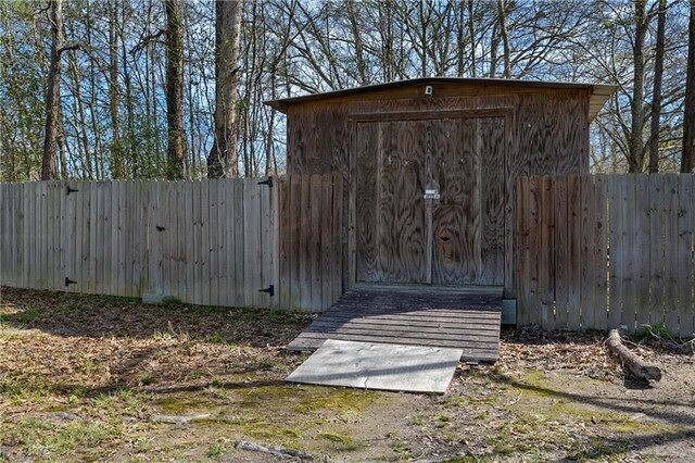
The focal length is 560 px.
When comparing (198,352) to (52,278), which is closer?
(198,352)

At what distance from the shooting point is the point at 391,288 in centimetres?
703

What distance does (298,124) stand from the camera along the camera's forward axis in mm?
7652

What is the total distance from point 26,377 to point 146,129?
28.7ft

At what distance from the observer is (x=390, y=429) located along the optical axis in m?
3.57

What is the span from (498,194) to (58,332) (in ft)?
18.1

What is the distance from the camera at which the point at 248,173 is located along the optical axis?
17234 millimetres

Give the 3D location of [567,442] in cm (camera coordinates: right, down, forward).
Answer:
(130, 125, 331)

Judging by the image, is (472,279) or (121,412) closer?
(121,412)

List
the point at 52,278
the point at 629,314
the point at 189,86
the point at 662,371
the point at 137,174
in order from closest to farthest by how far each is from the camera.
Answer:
1. the point at 662,371
2. the point at 629,314
3. the point at 52,278
4. the point at 137,174
5. the point at 189,86

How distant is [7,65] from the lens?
40.7 ft

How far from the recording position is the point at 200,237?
8070 mm

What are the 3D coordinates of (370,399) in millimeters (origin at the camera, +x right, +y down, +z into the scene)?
(176, 1264, 4211)

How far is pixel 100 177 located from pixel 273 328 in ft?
33.2

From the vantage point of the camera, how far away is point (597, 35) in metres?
15.6

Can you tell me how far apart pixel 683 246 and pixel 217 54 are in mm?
8552

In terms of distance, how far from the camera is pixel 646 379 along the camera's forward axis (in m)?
4.50

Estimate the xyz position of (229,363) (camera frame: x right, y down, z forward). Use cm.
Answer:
(-109, 122, 518)

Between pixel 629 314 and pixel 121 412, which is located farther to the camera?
pixel 629 314

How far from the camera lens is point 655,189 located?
619 cm

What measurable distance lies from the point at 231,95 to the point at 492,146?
551cm

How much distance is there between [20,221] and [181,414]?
24.3 feet

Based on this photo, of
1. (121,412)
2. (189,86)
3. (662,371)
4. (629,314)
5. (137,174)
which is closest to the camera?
(121,412)
